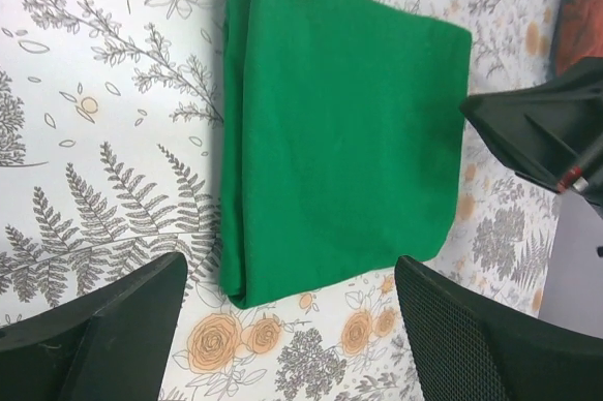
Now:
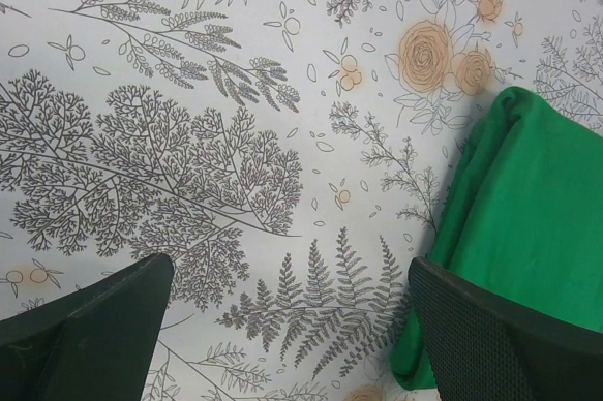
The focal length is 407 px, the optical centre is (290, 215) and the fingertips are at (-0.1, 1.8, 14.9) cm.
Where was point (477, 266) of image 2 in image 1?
[274, 153]
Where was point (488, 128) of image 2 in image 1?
[231, 0]
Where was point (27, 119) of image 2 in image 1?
out of view
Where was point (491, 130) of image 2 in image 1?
[235, 1]
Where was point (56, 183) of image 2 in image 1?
out of view
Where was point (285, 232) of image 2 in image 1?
[21, 161]
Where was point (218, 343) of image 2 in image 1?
out of view
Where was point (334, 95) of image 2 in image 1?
out of view
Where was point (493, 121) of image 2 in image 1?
out of view
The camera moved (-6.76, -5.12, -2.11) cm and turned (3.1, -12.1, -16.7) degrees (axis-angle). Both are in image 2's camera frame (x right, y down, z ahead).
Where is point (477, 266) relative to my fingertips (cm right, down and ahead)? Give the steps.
Match in image 1: (274, 153)
Lens distortion: small
Corrected for the turn = (274, 153) rotated by (-3.1, 12.1, 16.7) degrees = (375, 185)
Disparity in x = 375 - 477 = -102 px
Pixels from centre = 375 - 290 = 85 px
Depth = (focal length * move right - pixels from centre * move ahead) / disparity = (407 * (-6.76) - 85 * (-2.11)) / (-102) = (-2751.32 - (-179.35)) / (-102) = -2571.97 / (-102) = 25.2 cm
Right of the camera = (x - centre x) * depth / focal length = (477 - 290) * 25.2 / 407 = 11.6 cm
Down from the camera = (y - centre y) * depth / focal length = (266 - 215) * 25.2 / 407 = 3.2 cm
From the fingertips = (right, down, depth) - fingertips = (11.6, 3.2, 25.2) - (-0.1, 1.8, 14.9) = (11.7, 1.4, 10.3) cm
Would the fingertips close on that exact spot? no
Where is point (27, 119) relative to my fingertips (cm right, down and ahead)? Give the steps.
Match in image 1: out of view, so can't triangulate
Estimated depth: about 16.2 cm
Right of the camera: about -10.6 cm
Down from the camera: about -3.9 cm
From the fingertips = (right, down, depth) - fingertips = (-10.6, -3.9, 16.2) - (-0.1, 1.8, 14.9) = (-10.5, -5.7, 1.3) cm
Would the fingertips close on that exact spot? no
